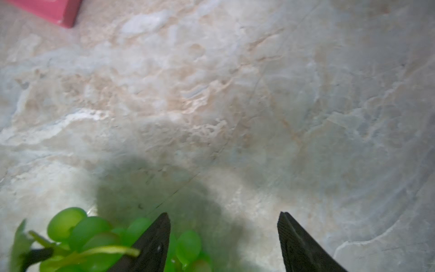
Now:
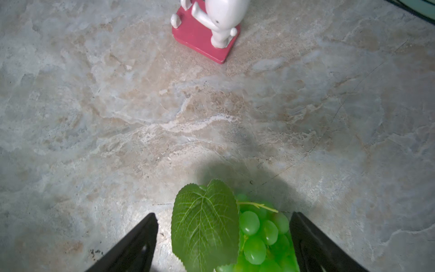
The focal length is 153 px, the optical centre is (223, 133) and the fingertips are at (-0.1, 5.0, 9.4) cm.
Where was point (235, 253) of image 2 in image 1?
out of view
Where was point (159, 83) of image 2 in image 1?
out of view
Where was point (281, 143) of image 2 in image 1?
[177, 144]
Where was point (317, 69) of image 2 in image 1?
[220, 25]
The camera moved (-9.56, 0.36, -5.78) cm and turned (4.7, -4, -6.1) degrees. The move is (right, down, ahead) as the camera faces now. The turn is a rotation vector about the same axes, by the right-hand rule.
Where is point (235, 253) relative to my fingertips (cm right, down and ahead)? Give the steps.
Match in image 1: out of view, so can't triangulate
Estimated depth ≈ 11.2 cm
Right of the camera ≈ 0.9 cm
Down from the camera ≈ 8.2 cm
Offset = (right, down, depth) - fingertips = (0.9, 8.2, 11.2) - (-0.1, 5.0, 9.4) = (1.0, 3.2, 1.8) cm
Is that point where the fingertips would close? no
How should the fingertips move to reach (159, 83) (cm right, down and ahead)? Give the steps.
Match in image 1: out of view, so can't triangulate
Estimated depth ≈ 19.0 cm
Right of the camera ≈ -8.0 cm
Down from the camera ≈ -5.8 cm
Offset = (right, down, depth) - fingertips = (-8.0, -5.8, 19.0) - (-0.1, 5.0, 9.4) = (-7.9, -10.8, 9.6) cm
Is that point where the fingertips would close? no
